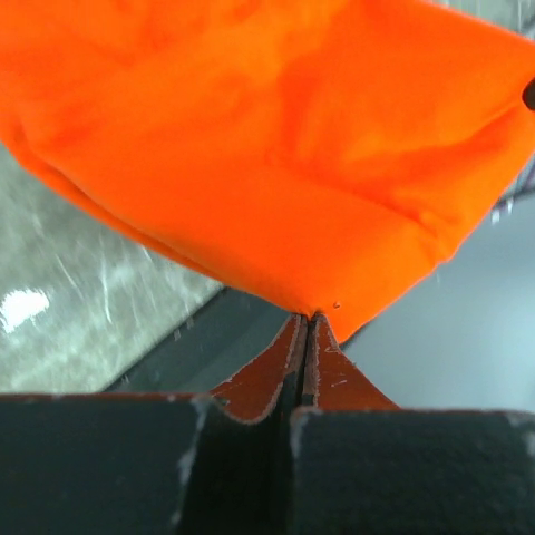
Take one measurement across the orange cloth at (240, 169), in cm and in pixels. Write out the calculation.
Real size ≈ 24.2 cm
Edges: (28, 169), (518, 169)
Apparent size = 518 − 28 = 490 px
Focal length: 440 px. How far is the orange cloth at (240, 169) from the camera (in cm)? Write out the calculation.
Distance = focal length × real size / apparent size = 440 × 24.2 / 490 = 21.7 cm
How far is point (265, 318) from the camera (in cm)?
32.4
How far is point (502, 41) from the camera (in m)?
0.205
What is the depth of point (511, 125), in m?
0.212
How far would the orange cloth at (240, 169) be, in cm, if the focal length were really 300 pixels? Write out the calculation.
Distance = focal length × real size / apparent size = 300 × 24.2 / 490 = 14.8 cm
